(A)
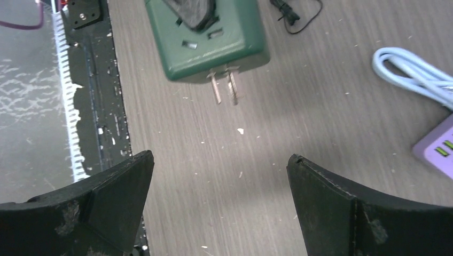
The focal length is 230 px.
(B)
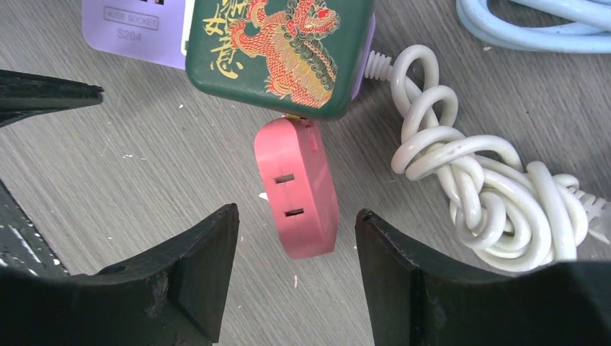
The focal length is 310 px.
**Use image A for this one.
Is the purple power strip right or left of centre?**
Right

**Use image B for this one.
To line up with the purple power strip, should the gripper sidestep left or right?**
Left

